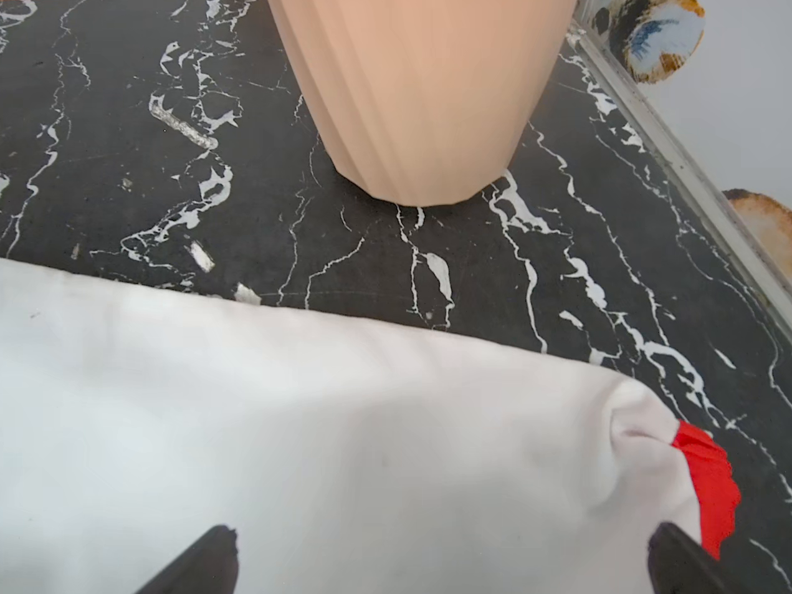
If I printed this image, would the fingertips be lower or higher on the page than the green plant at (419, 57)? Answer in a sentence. The fingertips are lower in the image.
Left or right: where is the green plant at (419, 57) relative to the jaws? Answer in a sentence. To bring the tool in line with the green plant at (419, 57), nudge it left.
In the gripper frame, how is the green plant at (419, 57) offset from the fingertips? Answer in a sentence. In the end effector's own frame, reaching the green plant at (419, 57) takes a move of 1.1 centimeters to the left, 9.5 centimeters up and 9.9 centimeters forward.
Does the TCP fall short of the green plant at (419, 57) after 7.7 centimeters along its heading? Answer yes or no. yes
